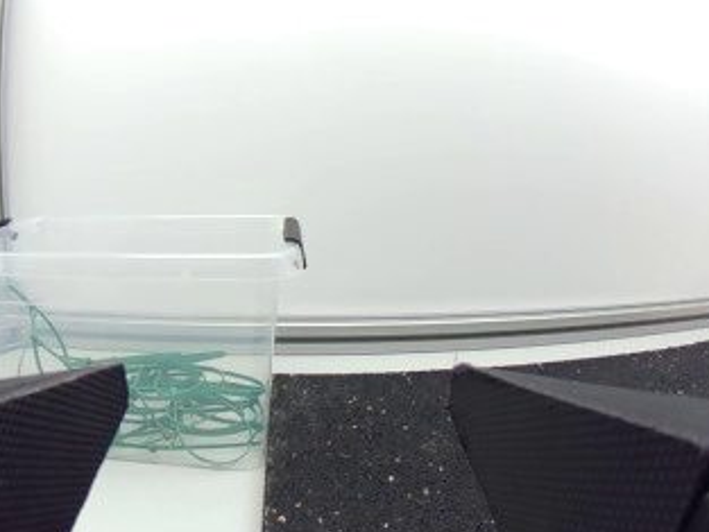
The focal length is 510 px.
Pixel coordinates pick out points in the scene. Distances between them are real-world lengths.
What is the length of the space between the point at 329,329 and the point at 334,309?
0.046 metres

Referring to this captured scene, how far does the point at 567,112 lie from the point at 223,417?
0.570 metres

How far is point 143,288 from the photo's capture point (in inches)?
12.50

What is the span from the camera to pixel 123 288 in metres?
0.315

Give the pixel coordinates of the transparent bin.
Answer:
[127,259]

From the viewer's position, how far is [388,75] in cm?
59.3

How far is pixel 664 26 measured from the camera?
0.623m

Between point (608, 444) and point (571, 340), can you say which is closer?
point (608, 444)

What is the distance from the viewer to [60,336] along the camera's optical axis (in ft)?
1.065

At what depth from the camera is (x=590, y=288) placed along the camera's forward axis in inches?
27.44

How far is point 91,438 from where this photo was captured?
8.2 cm

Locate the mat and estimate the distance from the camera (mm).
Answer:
[372,494], 335 mm

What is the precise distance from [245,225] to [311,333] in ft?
0.598

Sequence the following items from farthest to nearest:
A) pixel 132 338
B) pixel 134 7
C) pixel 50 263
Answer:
1. pixel 134 7
2. pixel 132 338
3. pixel 50 263

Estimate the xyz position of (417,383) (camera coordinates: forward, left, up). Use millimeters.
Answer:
(509, -66, -119)

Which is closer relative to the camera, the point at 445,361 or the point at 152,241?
the point at 152,241

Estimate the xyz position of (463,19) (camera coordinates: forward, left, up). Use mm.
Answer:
(587, -145, 307)

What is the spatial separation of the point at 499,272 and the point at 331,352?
24.8 centimetres

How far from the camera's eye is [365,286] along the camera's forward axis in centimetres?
65.1
